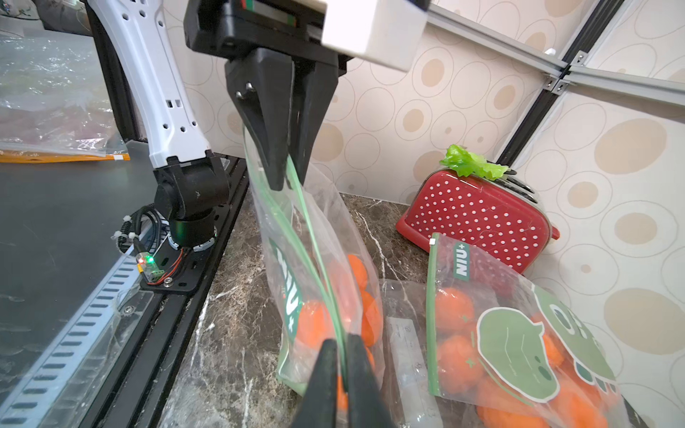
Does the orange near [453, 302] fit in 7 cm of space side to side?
yes
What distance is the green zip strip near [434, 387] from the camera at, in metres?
0.282
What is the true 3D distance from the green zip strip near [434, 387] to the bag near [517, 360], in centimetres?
12.1
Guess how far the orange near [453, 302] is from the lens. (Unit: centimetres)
36.3
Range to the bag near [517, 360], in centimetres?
30.7
